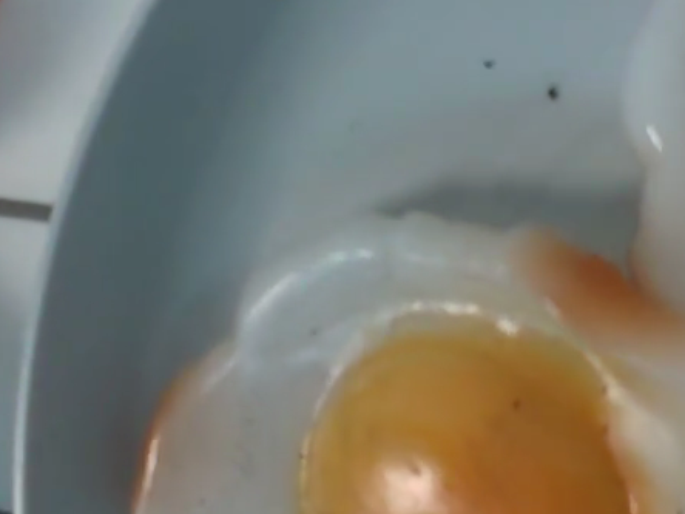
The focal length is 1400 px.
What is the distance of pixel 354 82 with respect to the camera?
15.7cm

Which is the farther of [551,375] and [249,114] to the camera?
[249,114]

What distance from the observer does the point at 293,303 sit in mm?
151

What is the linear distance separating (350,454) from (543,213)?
0.034 metres

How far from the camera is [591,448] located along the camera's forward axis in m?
0.137

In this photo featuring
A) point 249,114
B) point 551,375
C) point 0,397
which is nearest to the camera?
point 551,375

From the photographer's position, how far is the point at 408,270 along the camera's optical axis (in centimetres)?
14.5

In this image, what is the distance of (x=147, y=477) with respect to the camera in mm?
160

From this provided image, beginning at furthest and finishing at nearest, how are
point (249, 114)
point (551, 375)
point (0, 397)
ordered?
point (0, 397)
point (249, 114)
point (551, 375)

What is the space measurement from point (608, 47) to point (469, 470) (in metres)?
0.047

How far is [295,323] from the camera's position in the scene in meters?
0.151

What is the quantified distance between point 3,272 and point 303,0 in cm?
5.6

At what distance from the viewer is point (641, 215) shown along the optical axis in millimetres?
144

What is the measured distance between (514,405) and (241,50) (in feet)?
0.167

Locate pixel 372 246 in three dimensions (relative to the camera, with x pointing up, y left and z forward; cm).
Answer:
(0.1, -0.3, 14.6)

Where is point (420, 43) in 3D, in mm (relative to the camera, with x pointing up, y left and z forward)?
(24, -9, 155)

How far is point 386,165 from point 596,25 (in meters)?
0.028

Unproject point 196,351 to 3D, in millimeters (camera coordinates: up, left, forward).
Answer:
(-11, 17, 163)

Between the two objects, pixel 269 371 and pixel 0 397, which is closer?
pixel 269 371

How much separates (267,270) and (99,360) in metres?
0.023

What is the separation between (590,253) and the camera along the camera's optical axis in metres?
0.142

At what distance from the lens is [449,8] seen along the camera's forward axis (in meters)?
0.153

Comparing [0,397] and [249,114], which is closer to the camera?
[249,114]
